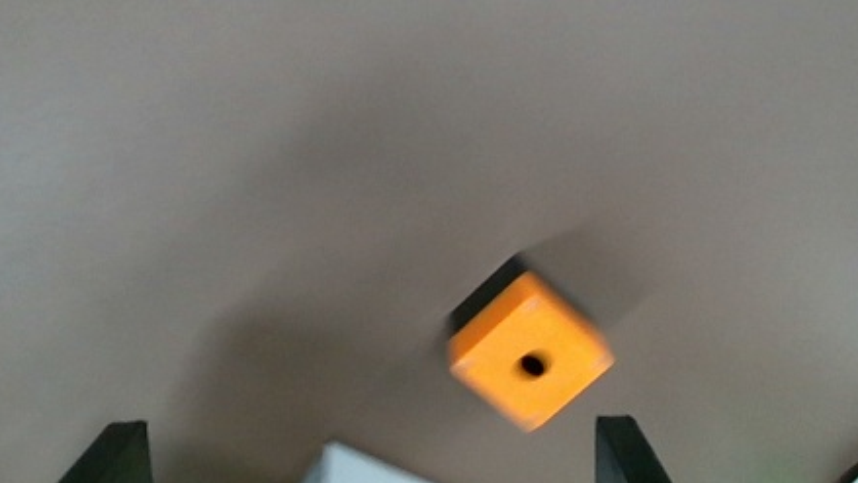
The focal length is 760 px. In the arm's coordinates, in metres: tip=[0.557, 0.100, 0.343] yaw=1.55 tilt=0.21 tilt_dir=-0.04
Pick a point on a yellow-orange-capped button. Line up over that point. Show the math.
Yellow-orange-capped button: pixel (524, 349)
Going straight down, the gripper lands at: (401, 76)
Gap right in the picture ≈ 0.078 m
Gap up in the picture ≈ -0.167 m
Picture right, in the arm's axes = (cos(yaw), sin(yaw)) = (cos(1.55), sin(1.55)) = (0.021, 1.000)
Picture up, in the arm's axes = (-sin(yaw), cos(yaw)) = (-1.000, 0.021)
Move = gap right × picture right + gap up × picture up = 0.078 × (0.021, 1.000) + (-0.167) × (-1.000, 0.021) = (0.169, 0.074) m
New position = tip + move = (0.557, 0.100) + (0.169, 0.074) = (0.726, 0.174) m
Length of the move = √(0.169² + 0.074²) = 0.184 m
Lined up already (within 0.02 m)? 0.184 ≥ 0.02, so no
